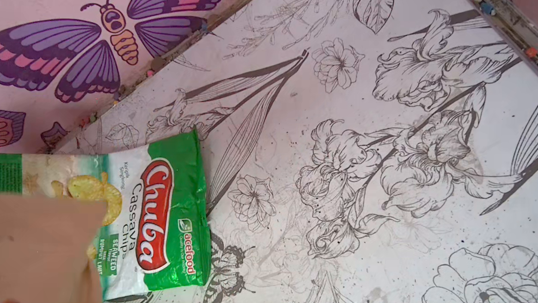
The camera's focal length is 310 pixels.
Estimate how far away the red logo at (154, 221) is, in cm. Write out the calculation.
Real size ≈ 13.9 cm
Opposite edges: (151, 272), (158, 158)
Size in pixels = √((158 - 151)² + (272 - 158)²) = 114 px
Depth = focal length · real size / size in pixels = 310 · 13.9 / 114 = 37.8 cm
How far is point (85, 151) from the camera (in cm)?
48.9
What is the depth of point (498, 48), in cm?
30.4
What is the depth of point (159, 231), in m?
0.37
